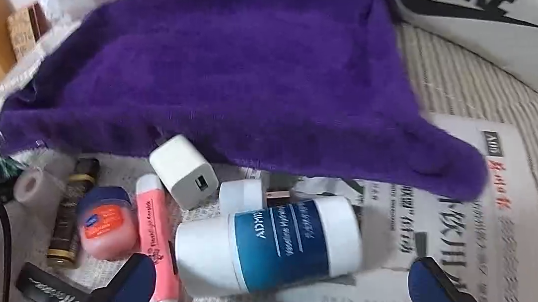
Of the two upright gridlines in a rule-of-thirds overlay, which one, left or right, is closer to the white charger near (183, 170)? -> left
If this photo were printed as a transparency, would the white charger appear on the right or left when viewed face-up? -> left
